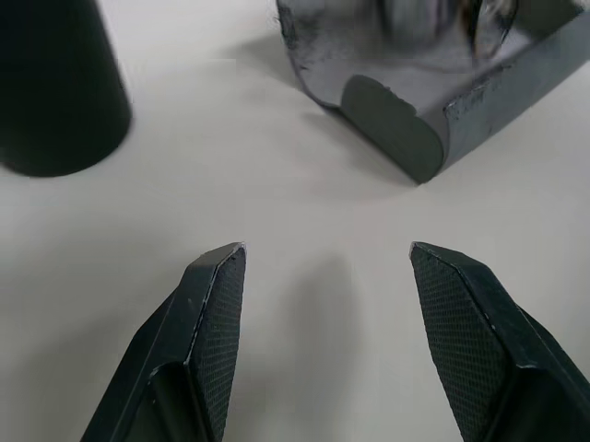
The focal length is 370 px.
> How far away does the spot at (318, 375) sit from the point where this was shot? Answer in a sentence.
The camera is separated from the spot at (318, 375) by 4.4 inches.
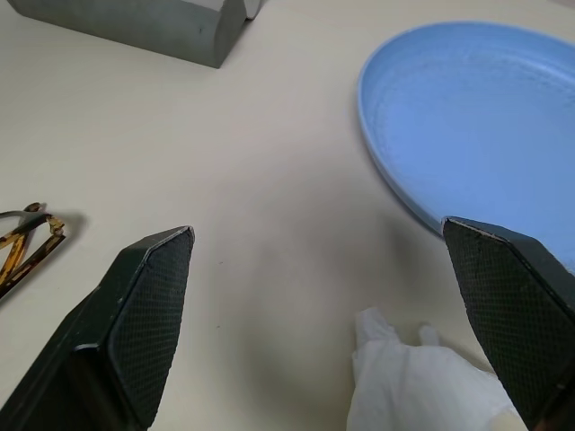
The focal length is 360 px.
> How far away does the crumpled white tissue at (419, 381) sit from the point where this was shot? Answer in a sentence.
The camera is separated from the crumpled white tissue at (419, 381) by 4.9 inches.
